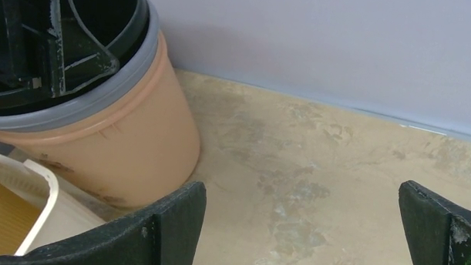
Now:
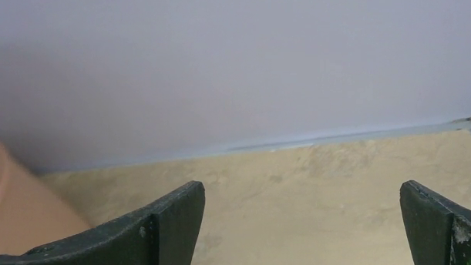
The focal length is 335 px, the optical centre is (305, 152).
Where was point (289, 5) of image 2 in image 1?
out of view
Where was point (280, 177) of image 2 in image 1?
[403, 155]
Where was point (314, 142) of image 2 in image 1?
[449, 132]
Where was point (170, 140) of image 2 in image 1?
[307, 79]
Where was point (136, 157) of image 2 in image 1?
[268, 84]
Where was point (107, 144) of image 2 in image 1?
[249, 62]
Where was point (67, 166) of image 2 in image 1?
[206, 70]
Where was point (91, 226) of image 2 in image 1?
[213, 132]
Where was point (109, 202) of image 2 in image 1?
[234, 117]
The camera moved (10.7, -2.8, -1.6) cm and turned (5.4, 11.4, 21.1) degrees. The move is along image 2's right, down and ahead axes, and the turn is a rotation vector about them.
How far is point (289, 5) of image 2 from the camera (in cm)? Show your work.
Match in image 1: out of view, so can't triangulate
Depth ≈ 47.6 cm
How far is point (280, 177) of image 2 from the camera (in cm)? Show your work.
Match in image 1: (403, 155)
Lens distortion: small
Without the rotation = (403, 155) rotated by (-5.4, -11.4, -21.1) degrees = (336, 163)
Shift in x = 336 − 280 = 56 px
Pixels from centre = 336 − 305 = 31 px
Depth = (focal length × move right − pixels from centre × move ahead) ÷ shift = (335 × 10.7 − 31 × (-1.6)) ÷ 56 = (3584.5 − (-49.6)) ÷ 56 = 3634.1 ÷ 56 = 64.9 cm
